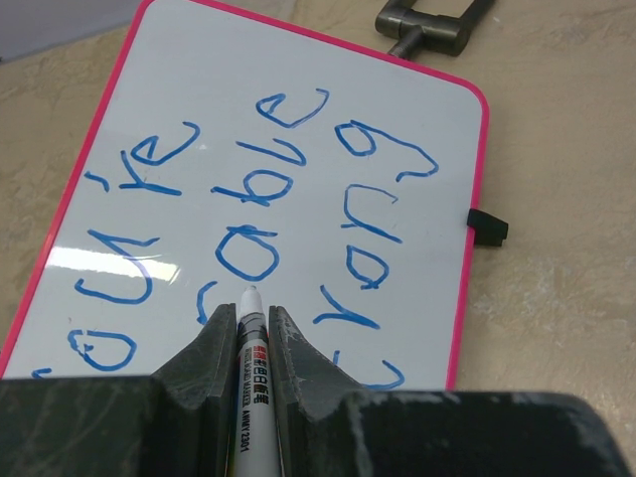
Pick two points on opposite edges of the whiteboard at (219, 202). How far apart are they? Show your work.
Physical span ≈ 28.1 cm
Endpoints: (69, 183), (472, 236)
Apparent span = √((472 - 69)² + (236 - 183)²) = 406 px
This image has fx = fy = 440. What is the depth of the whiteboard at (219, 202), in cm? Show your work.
Distance from the camera = focal length · physical span / apparent span = 440 · 28.1 / 406 = 30.5 cm
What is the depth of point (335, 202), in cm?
30.5
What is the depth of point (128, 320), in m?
0.27
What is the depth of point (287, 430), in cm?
7.0
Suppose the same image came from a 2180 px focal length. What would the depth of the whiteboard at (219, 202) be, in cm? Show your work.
Distance from the camera = focal length · physical span / apparent span = 2180 · 28.1 / 406 = 150.9 cm
